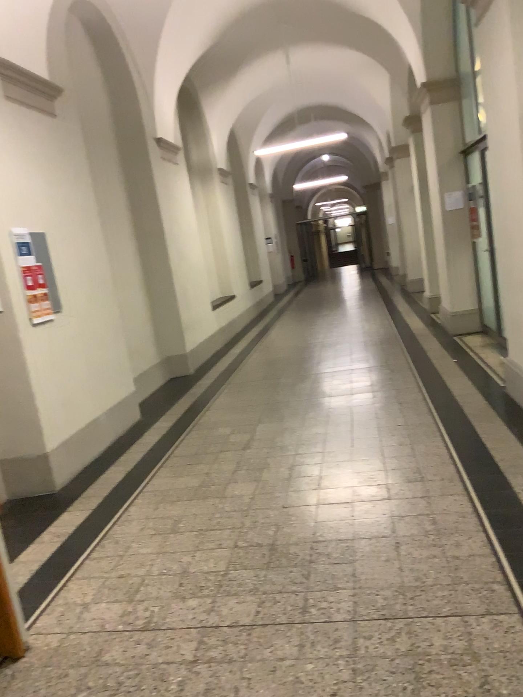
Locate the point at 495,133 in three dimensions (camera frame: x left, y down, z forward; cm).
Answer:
(-172, -151, 421)

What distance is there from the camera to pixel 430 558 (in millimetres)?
2559

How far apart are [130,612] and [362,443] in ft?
6.79

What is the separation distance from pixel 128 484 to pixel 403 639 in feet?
7.88

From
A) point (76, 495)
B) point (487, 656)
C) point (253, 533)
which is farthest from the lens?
point (76, 495)

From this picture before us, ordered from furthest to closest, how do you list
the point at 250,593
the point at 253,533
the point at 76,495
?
the point at 76,495 > the point at 253,533 > the point at 250,593

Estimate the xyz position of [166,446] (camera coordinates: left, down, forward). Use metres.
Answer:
(0.77, 0.86, 4.71)

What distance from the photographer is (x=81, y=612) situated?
2570mm

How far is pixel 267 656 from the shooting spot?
2119mm

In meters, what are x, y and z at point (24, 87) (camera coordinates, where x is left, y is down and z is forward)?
(1.72, -1.85, 4.22)

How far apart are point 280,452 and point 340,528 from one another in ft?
4.08

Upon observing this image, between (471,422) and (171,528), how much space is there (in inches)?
81.2

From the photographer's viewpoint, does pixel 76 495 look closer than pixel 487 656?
No

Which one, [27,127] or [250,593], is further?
[27,127]

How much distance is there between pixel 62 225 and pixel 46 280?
58cm

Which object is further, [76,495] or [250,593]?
[76,495]

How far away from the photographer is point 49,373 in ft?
13.7

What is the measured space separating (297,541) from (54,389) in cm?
225

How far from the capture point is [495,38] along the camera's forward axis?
385cm

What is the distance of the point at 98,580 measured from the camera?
2818 millimetres

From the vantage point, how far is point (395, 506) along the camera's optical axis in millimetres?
3092

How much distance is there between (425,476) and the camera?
133 inches

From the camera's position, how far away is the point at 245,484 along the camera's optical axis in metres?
3.70
